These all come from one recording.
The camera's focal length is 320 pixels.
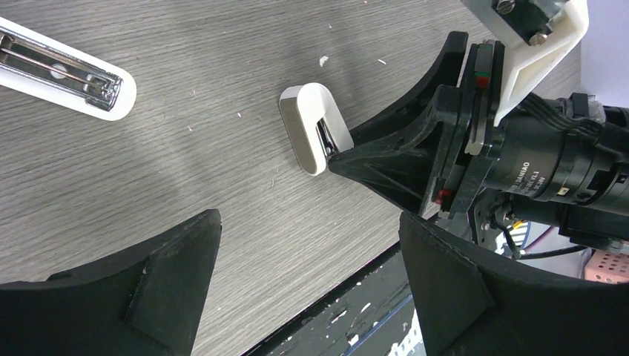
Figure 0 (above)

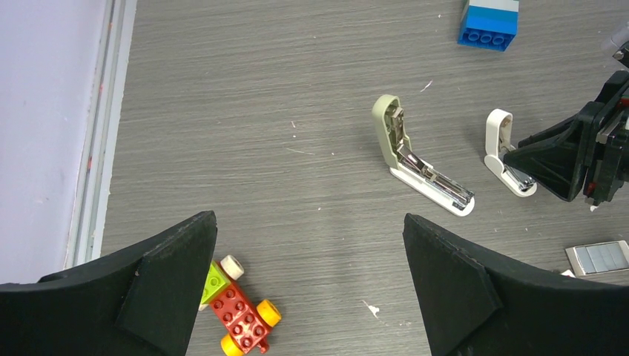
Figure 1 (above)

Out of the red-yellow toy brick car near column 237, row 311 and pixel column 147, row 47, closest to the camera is the red-yellow toy brick car near column 237, row 311.
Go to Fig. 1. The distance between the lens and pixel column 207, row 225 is 137 millimetres.
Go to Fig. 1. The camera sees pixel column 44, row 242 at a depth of 404 millimetres.
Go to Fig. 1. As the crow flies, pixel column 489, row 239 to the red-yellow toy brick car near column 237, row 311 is 286 millimetres.
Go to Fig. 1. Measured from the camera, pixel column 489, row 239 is 360 millimetres away.
